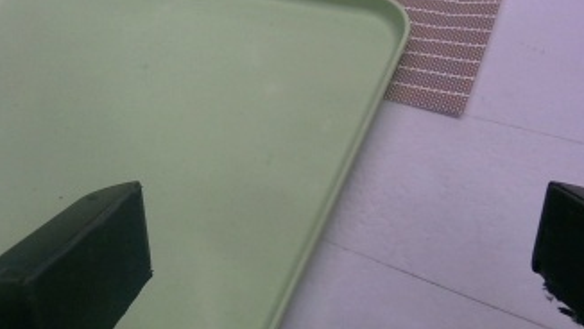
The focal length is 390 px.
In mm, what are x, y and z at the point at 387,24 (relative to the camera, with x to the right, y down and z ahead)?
(60, -88, 244)

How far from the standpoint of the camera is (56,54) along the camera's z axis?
30.5 centimetres

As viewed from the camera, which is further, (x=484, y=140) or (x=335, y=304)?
(x=484, y=140)

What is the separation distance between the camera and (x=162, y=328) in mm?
180

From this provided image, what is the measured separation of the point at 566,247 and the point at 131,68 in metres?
0.274

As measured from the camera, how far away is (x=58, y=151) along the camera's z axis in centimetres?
25.2

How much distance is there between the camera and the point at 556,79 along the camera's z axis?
206 mm

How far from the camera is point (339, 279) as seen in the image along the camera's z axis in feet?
0.582

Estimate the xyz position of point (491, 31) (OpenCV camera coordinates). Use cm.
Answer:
(12.0, -8.0, 23.1)

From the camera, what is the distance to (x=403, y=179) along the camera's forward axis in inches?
7.69

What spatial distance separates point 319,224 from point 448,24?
0.155m

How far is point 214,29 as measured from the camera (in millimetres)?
279

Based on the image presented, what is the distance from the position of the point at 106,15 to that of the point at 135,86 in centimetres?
9.3

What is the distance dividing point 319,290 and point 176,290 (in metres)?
0.069

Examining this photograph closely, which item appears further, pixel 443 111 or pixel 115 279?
pixel 443 111

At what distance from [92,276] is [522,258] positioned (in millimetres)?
168

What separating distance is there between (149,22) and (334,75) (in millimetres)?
158

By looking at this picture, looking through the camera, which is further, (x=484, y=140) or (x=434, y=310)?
(x=484, y=140)

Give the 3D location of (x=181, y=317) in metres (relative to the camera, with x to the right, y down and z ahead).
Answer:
(-0.051, 0.071, 0.181)

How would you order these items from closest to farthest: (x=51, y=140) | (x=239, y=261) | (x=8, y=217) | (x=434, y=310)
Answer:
(x=434, y=310) → (x=239, y=261) → (x=8, y=217) → (x=51, y=140)

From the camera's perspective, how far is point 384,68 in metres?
0.229

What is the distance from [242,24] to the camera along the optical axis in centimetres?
27.5

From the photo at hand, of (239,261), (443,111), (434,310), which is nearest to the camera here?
(434,310)
